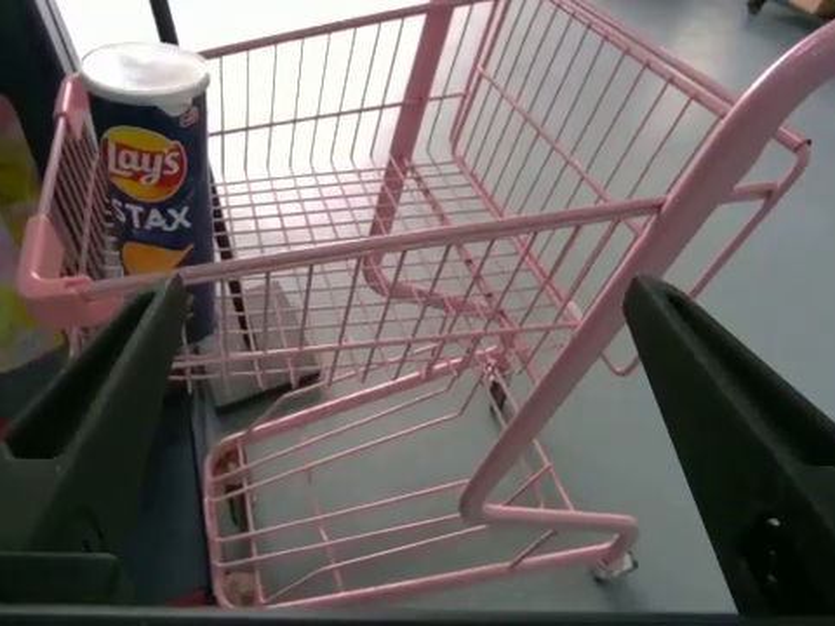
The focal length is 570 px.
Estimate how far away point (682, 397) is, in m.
0.097
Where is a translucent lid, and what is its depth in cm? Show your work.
Pixel: (138, 72)
Opposite edges: (82, 73), (207, 73)
Size in the image = 207 - 82 = 125 px
Real size ~ 6.3 cm
Depth = focal length * real size / size in the image = 570 * 6.3 / 125 = 28.7 cm
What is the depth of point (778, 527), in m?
0.074
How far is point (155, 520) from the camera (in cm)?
85.7
